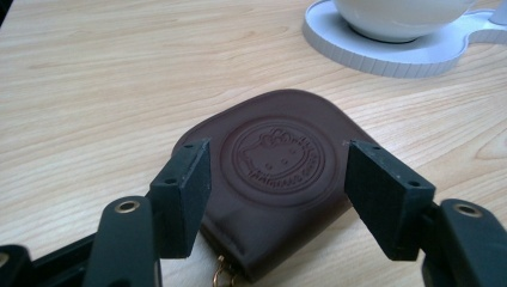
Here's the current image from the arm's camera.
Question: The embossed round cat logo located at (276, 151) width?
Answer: About 48 millimeters.

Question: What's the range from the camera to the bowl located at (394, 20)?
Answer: About 223 millimeters.

